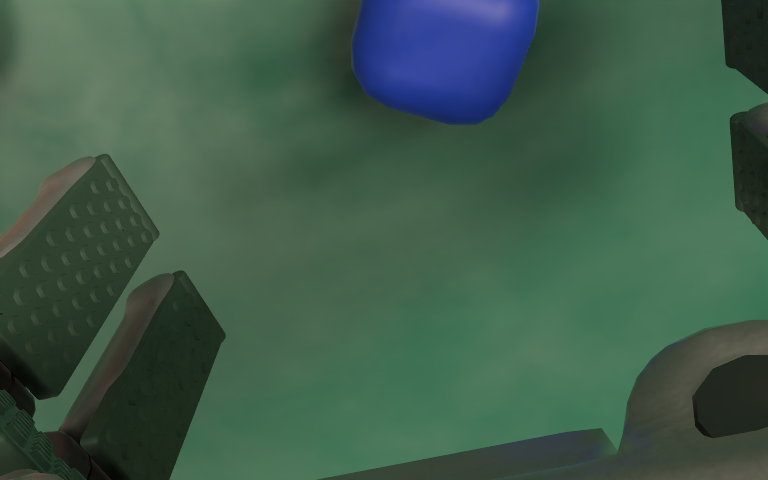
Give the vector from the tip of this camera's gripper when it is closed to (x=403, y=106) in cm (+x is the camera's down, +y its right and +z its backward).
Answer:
(-1.5, -0.4, -0.4)

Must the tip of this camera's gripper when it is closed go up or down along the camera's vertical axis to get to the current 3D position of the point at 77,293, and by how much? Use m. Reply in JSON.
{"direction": "down", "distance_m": 0.021}

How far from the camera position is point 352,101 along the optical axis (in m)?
0.17

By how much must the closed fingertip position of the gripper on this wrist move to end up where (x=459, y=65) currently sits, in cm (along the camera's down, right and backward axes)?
(-2.1, 0.7, 0.5)

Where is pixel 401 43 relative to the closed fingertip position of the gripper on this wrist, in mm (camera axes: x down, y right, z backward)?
(-25, -4, 6)

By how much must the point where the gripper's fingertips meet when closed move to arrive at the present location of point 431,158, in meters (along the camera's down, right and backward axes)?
(-0.009, 0.005, -0.044)

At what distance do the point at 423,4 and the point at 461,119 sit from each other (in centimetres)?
2.5

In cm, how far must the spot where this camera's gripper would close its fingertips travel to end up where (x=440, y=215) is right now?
5.5

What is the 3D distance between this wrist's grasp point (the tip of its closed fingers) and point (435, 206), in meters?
0.05

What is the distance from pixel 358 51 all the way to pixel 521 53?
1.24 inches

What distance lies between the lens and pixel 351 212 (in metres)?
0.18

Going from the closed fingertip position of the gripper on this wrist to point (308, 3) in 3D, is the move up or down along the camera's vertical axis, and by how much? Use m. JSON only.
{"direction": "up", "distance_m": 0.043}

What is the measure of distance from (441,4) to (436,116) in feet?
0.08

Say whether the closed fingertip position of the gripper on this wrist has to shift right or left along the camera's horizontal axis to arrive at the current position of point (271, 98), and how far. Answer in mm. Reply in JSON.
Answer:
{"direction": "left", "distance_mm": 36}

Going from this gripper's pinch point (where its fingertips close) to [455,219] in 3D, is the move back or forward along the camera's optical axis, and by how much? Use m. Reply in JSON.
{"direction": "forward", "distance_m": 0.054}

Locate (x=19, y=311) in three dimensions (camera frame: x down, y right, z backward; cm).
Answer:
(1.1, -5.4, -9.8)

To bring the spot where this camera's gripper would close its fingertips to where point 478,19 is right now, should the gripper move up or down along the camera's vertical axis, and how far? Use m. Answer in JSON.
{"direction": "up", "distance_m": 0.028}

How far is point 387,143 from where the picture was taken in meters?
0.17

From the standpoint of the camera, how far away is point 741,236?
182 mm

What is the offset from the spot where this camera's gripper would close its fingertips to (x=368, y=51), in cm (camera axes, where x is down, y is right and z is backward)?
(-2.4, -1.1, 0.2)
